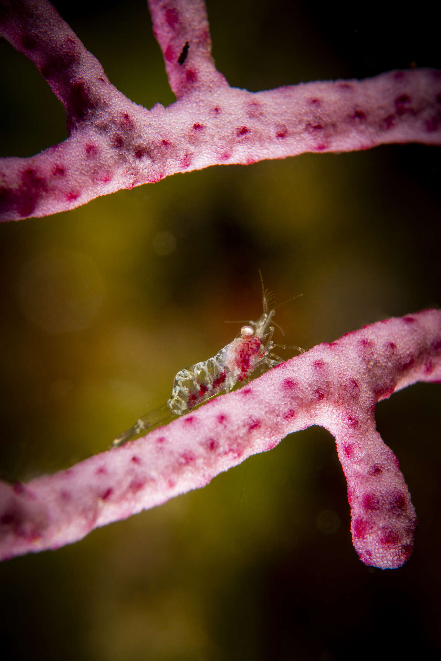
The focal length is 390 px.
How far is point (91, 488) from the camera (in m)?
0.022
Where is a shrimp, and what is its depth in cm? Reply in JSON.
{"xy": [218, 371], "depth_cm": 3.3}
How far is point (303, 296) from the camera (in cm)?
3.3
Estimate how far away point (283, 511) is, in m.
0.031
